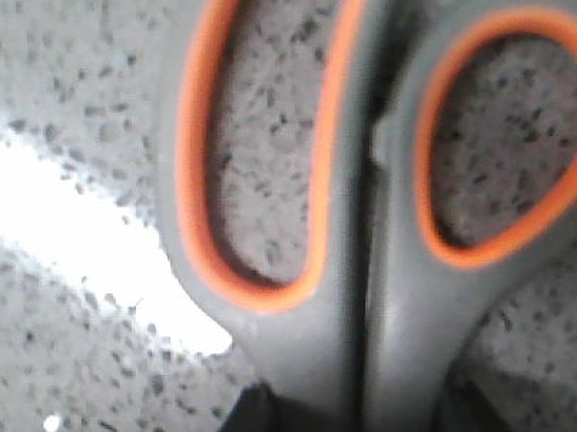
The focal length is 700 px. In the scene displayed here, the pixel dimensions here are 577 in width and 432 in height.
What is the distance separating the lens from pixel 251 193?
0.12 metres

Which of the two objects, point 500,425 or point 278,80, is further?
point 278,80

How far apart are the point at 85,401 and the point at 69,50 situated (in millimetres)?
61

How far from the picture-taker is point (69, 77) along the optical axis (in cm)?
12.7

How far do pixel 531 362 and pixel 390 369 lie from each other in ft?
0.10

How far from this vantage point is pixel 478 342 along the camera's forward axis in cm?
12.2

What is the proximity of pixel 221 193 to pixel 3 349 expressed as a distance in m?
0.05

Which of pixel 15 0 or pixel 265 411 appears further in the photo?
pixel 15 0

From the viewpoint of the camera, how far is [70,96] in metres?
0.13

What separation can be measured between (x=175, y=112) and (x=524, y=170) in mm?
60

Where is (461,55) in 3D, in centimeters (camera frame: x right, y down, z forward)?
(2.8, -2.6, 11.4)

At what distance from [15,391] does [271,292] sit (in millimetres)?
50

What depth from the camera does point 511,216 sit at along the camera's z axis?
119mm

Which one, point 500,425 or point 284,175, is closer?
point 500,425

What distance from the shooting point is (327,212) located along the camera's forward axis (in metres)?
0.11

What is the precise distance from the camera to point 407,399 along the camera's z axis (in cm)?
11.0

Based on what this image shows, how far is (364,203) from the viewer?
116 millimetres

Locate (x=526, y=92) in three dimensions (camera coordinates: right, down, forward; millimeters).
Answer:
(41, -21, 119)

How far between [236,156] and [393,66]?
31mm

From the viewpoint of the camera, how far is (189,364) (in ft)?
0.41

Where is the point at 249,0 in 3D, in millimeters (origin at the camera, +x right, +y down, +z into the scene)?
(-6, -37, 124)
